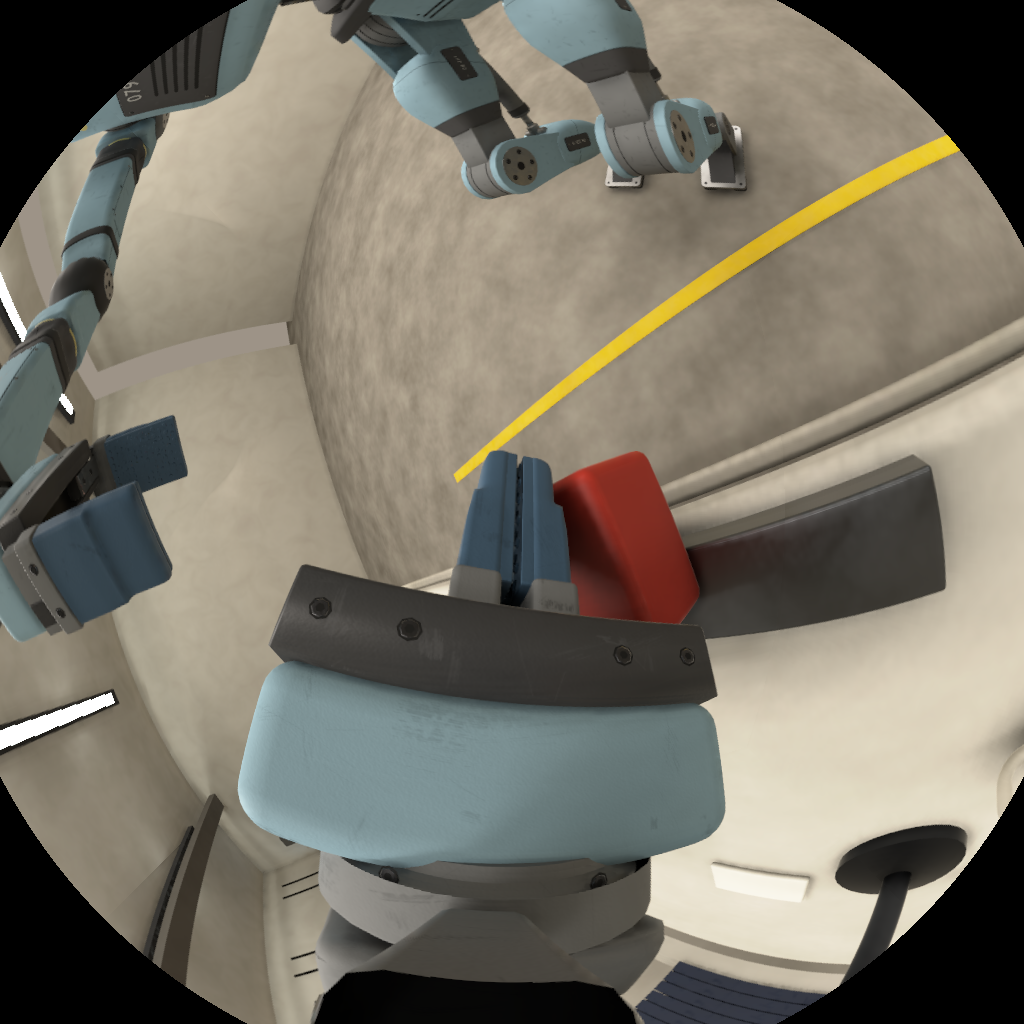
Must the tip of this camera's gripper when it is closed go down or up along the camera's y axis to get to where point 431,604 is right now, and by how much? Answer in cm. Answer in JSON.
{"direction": "down", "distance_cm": 2.5}

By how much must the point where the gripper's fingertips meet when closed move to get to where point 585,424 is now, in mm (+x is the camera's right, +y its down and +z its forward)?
(245, -283, 979)

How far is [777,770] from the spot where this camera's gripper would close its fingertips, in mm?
259

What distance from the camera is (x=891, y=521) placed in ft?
0.229

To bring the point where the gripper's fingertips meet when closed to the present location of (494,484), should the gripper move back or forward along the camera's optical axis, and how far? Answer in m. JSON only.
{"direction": "back", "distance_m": 0.028}

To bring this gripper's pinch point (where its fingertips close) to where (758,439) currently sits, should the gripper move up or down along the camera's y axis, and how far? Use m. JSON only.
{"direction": "up", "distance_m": 0.176}

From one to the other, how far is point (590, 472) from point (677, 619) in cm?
6.8

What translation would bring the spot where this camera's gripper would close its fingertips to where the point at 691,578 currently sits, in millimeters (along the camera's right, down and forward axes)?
(80, 36, 4)

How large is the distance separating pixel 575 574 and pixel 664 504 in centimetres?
4.9

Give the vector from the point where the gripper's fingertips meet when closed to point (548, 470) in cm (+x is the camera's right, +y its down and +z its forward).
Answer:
(1.4, -0.7, -1.6)

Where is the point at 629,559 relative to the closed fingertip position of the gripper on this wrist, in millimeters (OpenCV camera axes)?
(42, 23, -17)

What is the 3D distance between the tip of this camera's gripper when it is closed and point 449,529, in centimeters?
193.2

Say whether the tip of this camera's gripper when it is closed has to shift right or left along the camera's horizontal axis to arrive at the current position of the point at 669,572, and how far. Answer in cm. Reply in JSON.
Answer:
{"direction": "right", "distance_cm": 6.4}

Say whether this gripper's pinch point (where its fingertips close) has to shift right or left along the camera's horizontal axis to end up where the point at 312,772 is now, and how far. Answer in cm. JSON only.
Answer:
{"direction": "left", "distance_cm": 2.9}

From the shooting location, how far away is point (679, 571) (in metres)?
0.131

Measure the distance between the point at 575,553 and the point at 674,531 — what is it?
0.047 meters

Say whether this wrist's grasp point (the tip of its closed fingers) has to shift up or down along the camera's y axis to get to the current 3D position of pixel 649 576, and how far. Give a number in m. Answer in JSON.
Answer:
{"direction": "down", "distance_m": 0.030}

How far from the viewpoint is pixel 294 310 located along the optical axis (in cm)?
411.8

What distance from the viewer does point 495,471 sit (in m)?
0.107

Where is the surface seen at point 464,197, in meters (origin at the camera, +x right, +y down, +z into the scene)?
(-0.216, -1.430, 1.111)
